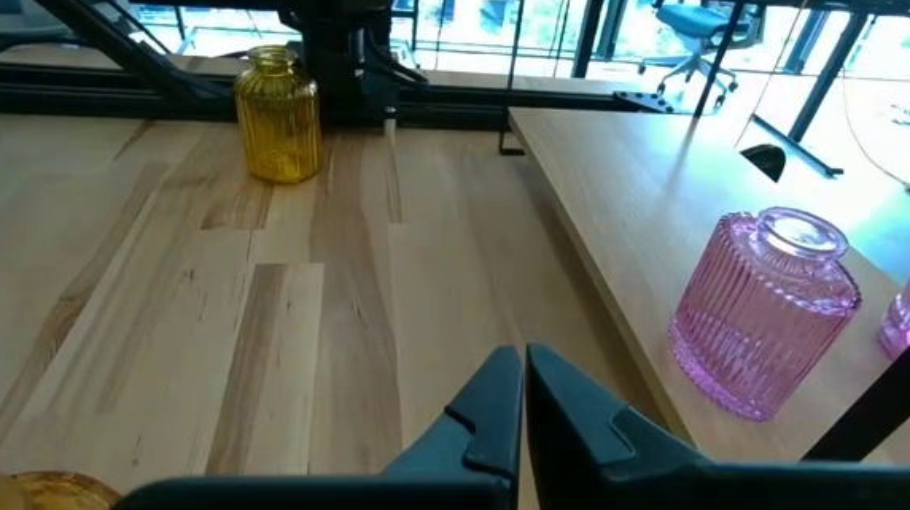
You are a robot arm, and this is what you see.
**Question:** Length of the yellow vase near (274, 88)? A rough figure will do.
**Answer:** 0.10 m

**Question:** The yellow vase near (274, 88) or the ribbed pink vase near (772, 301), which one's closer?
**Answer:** the ribbed pink vase

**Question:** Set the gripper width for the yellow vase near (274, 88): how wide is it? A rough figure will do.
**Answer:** 0.06 m

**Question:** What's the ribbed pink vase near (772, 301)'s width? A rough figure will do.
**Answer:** 0.06 m

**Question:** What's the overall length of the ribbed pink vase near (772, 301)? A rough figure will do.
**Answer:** 0.09 m

